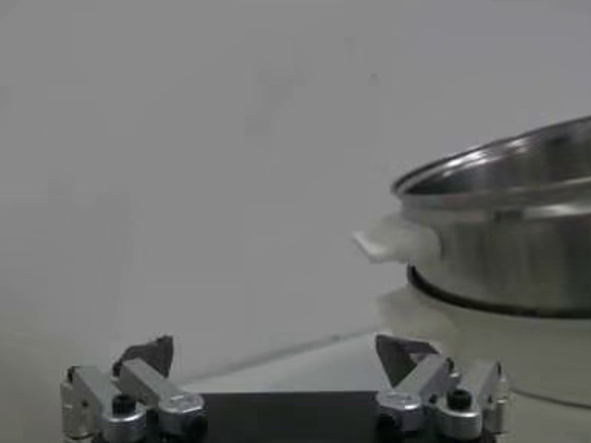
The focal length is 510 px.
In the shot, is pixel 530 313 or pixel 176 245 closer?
pixel 530 313

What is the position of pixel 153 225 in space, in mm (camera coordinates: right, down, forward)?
(-191, 5, 659)

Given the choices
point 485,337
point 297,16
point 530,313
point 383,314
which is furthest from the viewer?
point 297,16

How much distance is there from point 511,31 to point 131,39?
1.568ft

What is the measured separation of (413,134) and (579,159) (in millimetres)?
212

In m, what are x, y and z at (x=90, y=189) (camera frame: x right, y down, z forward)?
(-0.273, -0.042, 0.647)

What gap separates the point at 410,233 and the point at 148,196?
40.8 centimetres

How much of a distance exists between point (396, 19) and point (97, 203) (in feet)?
1.473

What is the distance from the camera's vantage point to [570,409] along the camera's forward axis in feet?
0.982

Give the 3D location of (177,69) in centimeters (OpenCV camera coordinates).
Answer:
(-15.1, -19.3, 63.4)

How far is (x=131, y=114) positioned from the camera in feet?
2.092

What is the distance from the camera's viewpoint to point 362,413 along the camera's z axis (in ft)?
0.542

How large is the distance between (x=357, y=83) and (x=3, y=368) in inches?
24.37

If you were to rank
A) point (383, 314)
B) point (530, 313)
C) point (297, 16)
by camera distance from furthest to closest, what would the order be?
point (297, 16) > point (383, 314) > point (530, 313)

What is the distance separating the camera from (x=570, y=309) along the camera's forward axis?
28.1cm

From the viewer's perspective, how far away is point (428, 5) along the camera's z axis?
2.112ft

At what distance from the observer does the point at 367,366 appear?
1.961 feet

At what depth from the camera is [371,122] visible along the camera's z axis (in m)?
0.661

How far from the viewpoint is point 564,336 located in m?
0.288

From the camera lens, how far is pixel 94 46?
0.622 m

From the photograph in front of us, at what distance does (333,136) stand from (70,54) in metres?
0.353

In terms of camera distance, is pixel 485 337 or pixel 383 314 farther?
pixel 383 314
